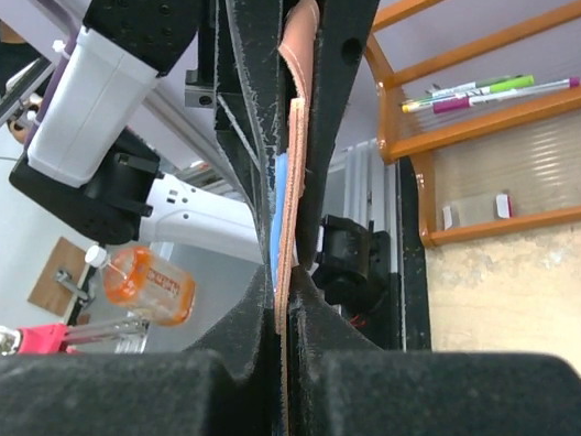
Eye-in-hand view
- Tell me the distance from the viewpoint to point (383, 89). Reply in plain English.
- The camera is 54.0 cm from point (383, 89).
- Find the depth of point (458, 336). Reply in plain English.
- Estimated at 50.4 cm.
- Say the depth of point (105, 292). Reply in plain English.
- About 71.1 cm.
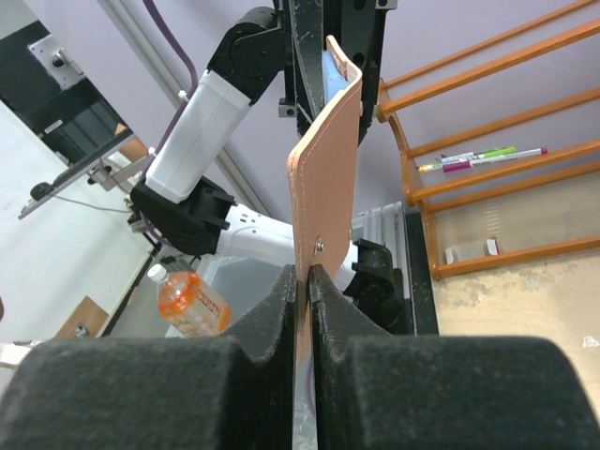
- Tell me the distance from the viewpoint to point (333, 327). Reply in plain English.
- The camera is 8.2 cm from point (333, 327).
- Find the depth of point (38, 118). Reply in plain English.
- Estimated at 98.7 cm.
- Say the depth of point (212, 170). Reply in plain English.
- About 80.1 cm.
